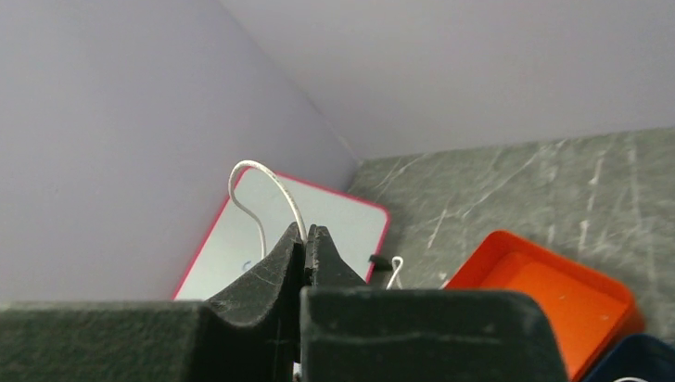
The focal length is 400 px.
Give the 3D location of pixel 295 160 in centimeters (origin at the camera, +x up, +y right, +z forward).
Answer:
(6.6, -9.3, 88.3)

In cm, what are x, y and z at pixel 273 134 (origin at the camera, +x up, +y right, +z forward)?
(11.8, -13.5, 84.6)

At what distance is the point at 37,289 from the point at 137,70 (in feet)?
1.22

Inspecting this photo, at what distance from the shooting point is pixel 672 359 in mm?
377

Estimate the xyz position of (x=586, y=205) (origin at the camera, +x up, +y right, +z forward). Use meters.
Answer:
(-0.020, 0.340, 0.557)

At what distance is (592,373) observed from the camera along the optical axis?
40.3cm

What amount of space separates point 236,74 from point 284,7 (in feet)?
0.53

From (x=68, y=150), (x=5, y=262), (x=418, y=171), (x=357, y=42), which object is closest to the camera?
(x=5, y=262)

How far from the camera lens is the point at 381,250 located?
749 millimetres

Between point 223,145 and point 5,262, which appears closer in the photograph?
point 5,262

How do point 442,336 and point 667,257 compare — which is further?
point 667,257

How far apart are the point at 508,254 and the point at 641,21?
1.068 feet

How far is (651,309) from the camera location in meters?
0.44

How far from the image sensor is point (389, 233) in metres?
0.77

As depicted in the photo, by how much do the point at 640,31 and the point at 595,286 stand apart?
0.31 metres

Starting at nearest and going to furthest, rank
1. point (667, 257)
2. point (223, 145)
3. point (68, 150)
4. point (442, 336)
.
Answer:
point (442, 336) < point (667, 257) < point (68, 150) < point (223, 145)

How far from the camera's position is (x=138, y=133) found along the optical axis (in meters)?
0.66

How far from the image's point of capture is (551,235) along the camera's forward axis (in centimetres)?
56.2

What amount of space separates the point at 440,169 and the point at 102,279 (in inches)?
24.45

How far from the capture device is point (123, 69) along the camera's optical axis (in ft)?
2.12

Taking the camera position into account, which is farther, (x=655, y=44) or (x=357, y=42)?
(x=357, y=42)

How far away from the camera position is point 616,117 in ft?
1.91
